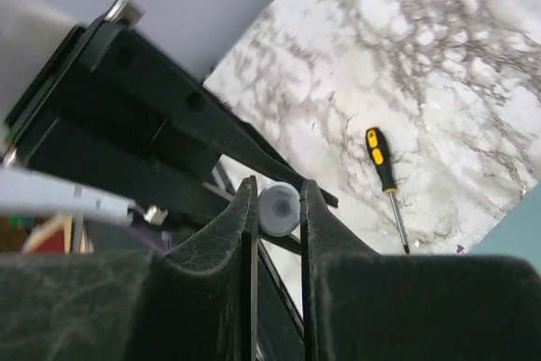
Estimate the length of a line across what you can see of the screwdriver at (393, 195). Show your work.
True size ~ 13.9 cm
Endpoints: (371, 127), (406, 234)
Apparent size = sqrt((406 - 371)**2 + (234 - 127)**2) = 113 px
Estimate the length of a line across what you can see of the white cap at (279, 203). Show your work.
True size ~ 2.0 cm
Endpoints: (279, 182), (279, 236)
Apparent size = 236 - 182 = 54 px
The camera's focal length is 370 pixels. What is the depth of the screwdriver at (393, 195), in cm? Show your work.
Depth = focal length * true size / apparent size = 370 * 13.9 / 113 = 45.5 cm
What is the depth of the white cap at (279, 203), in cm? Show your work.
Depth = focal length * true size / apparent size = 370 * 2.0 / 54 = 13.7 cm
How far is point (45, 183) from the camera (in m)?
0.439
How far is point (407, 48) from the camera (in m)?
0.488
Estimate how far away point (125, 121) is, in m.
0.153
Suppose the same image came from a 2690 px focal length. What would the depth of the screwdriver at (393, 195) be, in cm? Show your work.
Depth = focal length * true size / apparent size = 2690 * 13.9 / 113 = 330.9 cm
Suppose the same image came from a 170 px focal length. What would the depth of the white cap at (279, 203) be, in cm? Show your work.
Depth = focal length * true size / apparent size = 170 * 2.0 / 54 = 6.3 cm
